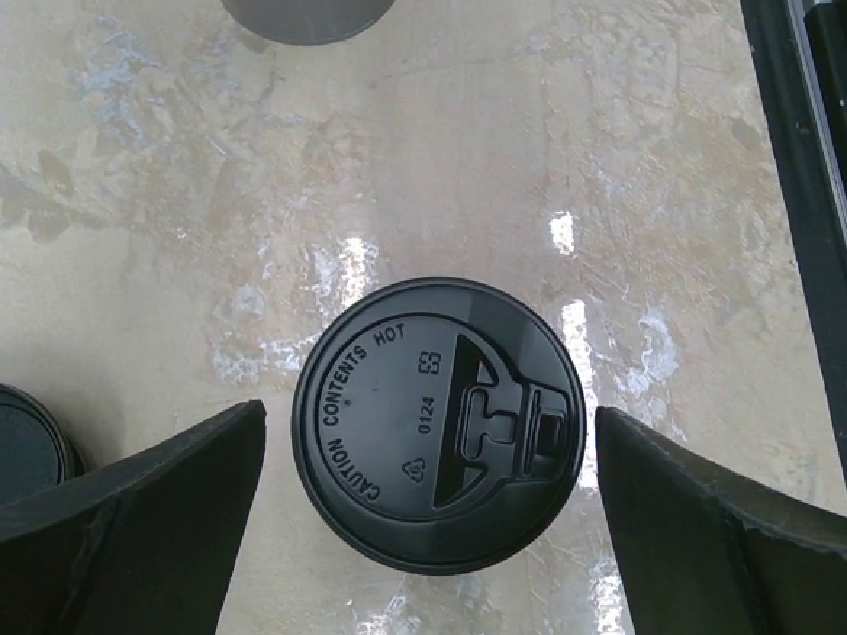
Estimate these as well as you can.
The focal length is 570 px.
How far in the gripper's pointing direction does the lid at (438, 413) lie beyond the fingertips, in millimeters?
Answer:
10 mm
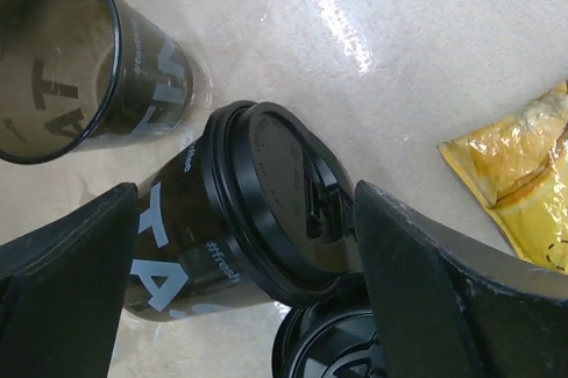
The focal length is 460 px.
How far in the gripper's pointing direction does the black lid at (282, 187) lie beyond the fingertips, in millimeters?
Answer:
11 mm
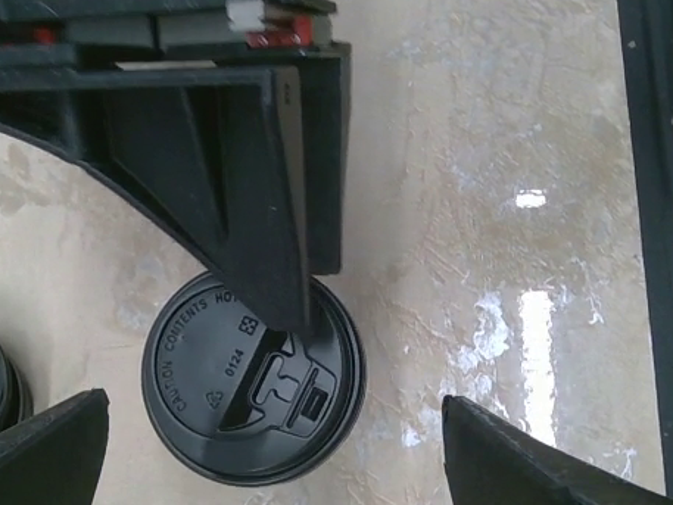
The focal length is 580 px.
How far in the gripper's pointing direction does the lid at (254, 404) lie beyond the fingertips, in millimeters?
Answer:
38 mm
